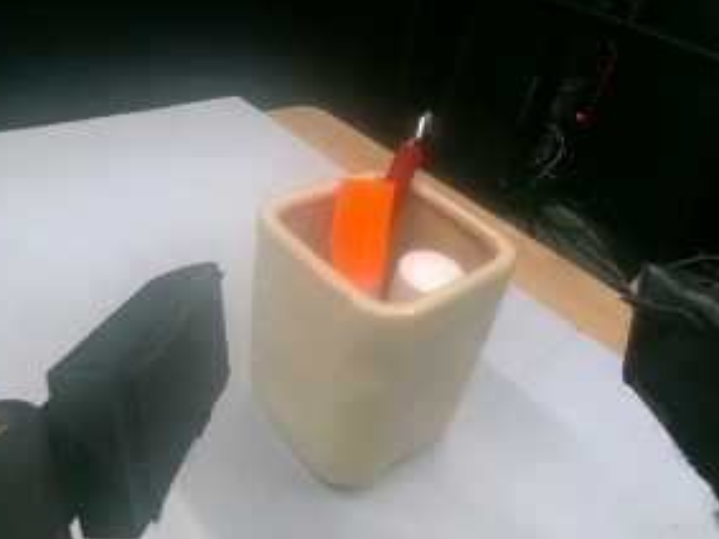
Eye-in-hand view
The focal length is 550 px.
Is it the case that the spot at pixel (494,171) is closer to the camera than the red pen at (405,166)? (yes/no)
no
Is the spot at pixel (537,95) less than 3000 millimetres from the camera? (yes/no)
yes
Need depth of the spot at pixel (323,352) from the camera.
194 millimetres
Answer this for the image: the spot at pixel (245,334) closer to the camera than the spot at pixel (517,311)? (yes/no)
yes
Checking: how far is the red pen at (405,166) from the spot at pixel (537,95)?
1644 millimetres
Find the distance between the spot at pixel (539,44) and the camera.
1444 millimetres
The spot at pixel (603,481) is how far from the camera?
263 millimetres
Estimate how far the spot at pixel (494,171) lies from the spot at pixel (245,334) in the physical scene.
1474 millimetres
